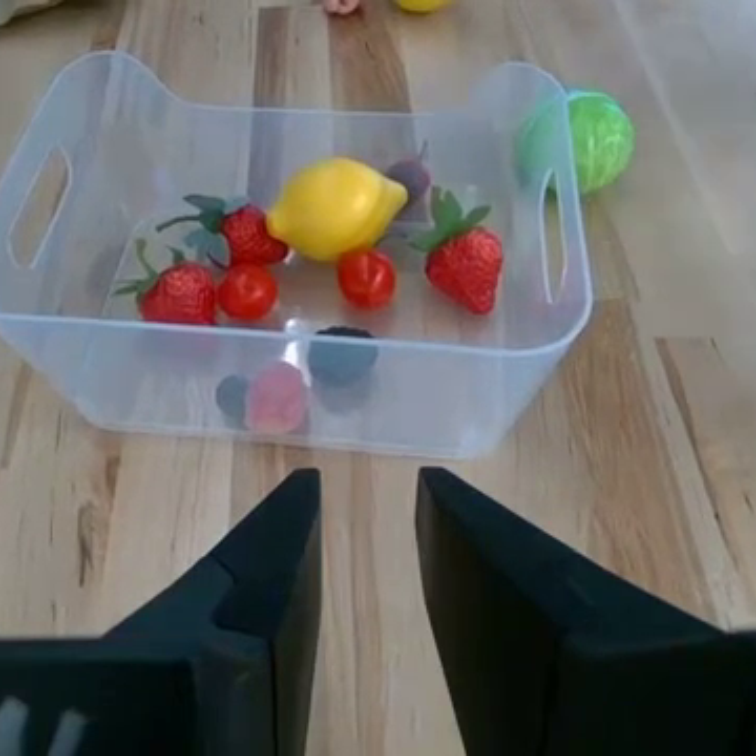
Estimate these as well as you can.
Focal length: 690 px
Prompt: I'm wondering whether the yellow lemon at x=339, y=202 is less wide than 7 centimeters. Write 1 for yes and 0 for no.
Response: 1

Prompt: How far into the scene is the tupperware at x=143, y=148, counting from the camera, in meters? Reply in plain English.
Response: From the lens, the tupperware at x=143, y=148 is about 0.332 meters away.

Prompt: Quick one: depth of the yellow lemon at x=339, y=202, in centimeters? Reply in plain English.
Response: The distance from the camera to the yellow lemon at x=339, y=202 is 27.6 centimeters.

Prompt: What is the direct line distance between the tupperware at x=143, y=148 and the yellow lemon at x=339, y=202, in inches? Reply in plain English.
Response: From the tupperware at x=143, y=148 to the yellow lemon at x=339, y=202 it is 4.6 inches.

